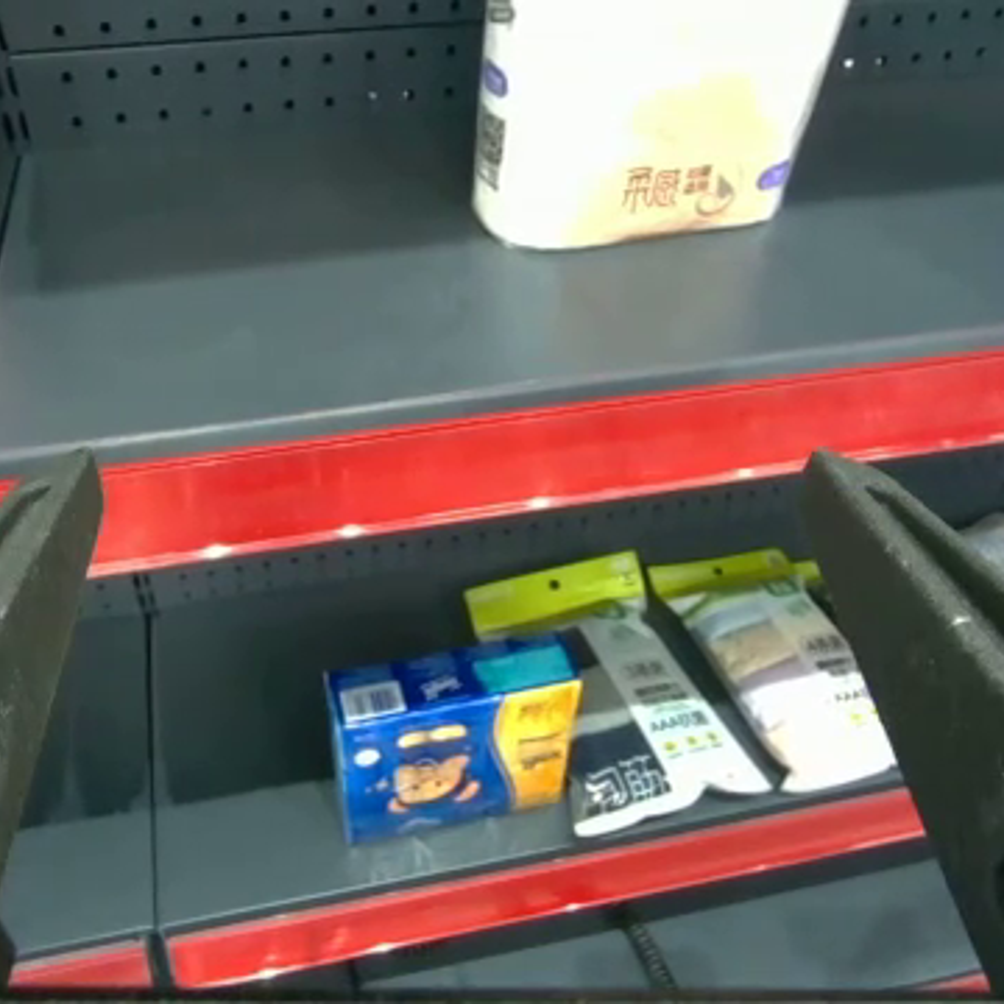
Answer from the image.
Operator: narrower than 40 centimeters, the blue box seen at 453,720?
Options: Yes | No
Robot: Yes
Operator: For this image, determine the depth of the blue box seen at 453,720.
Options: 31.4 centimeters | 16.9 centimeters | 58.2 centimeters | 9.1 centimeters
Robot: 58.2 centimeters
